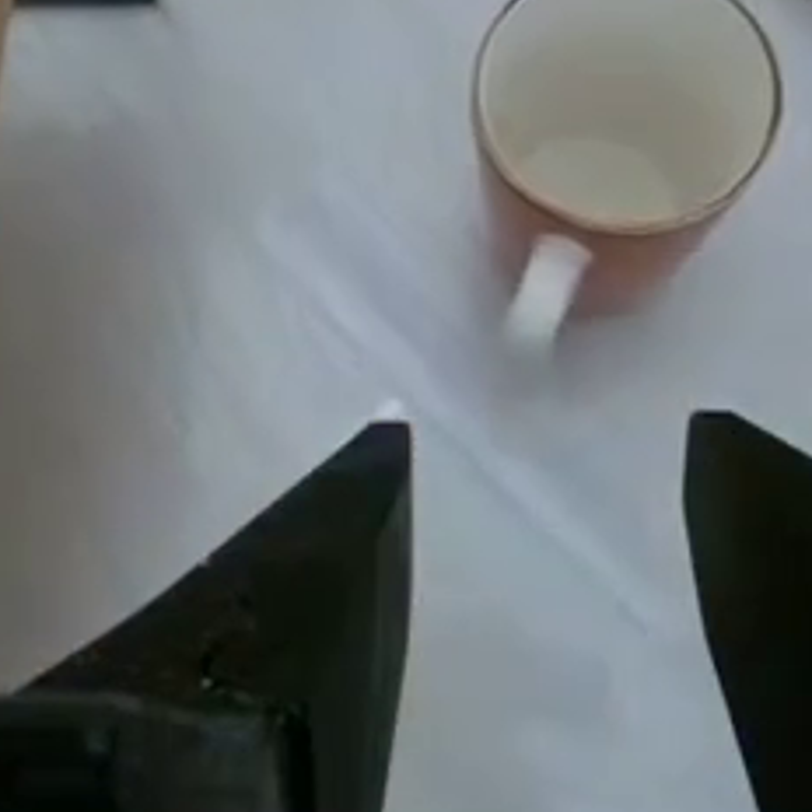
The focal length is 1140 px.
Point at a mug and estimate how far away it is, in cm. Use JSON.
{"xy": [628, 75], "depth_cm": 34.2}
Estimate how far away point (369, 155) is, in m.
0.467
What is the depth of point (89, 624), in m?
0.410
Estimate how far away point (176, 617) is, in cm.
6.7
